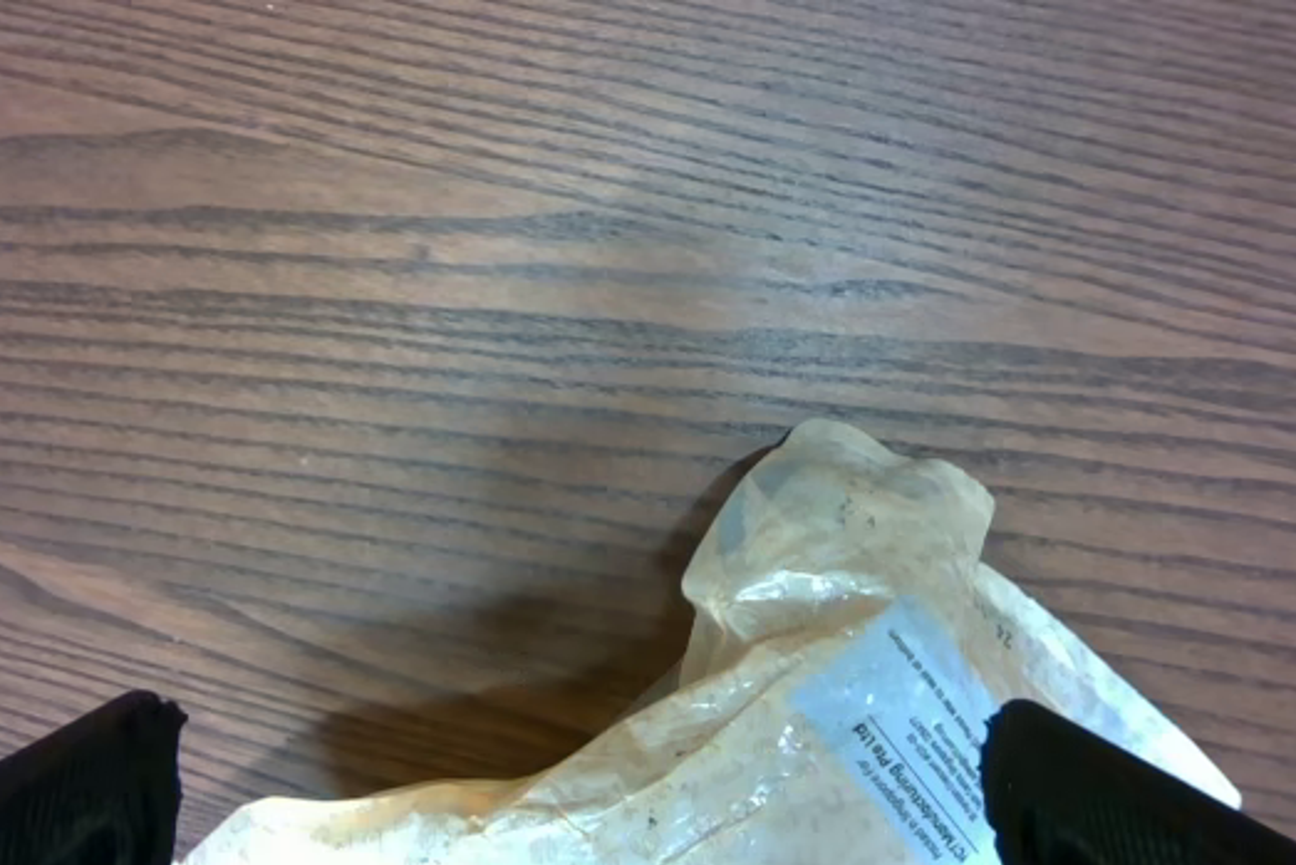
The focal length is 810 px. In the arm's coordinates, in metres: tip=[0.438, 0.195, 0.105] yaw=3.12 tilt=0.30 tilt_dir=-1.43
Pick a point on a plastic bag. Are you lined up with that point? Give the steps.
Plastic bag: pixel (786, 779)
Spot straight below the gripper: (624, 525)
Gap right in the image ≈ 0.032 m
Gap up in the image ≈ -0.031 m
Image right, in the arm's axes = (cos(yaw), sin(yaw)) = (cos(3.12), sin(3.12)) = (-1.000, 0.022)
Image up, in the arm's axes = (-sin(yaw), cos(yaw)) = (-0.022, -1.000)
Move = gap right * image right + gap up * image up = 0.032 * (-1.000, 0.022) + (-0.031) * (-0.022, -1.000) = (-0.031, 0.032) m
Goal = tip + move = (0.438, 0.195) + (-0.031, 0.032) = (0.407, 0.227) m
Distance to move = sqrt((-0.031)^2 + 0.032^2) = 0.045 m
Lined up (within 0.02 m)? 0.045 >= 0.02, so no
